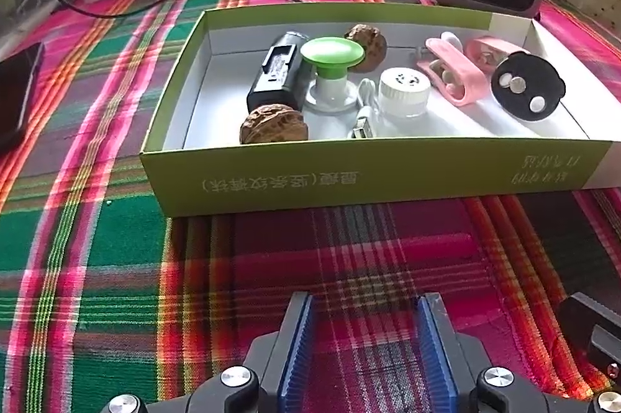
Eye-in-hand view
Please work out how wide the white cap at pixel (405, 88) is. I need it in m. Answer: About 0.026 metres
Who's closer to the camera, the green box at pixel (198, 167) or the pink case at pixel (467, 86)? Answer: The green box
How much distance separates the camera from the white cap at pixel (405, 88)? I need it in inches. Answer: About 7.4 inches
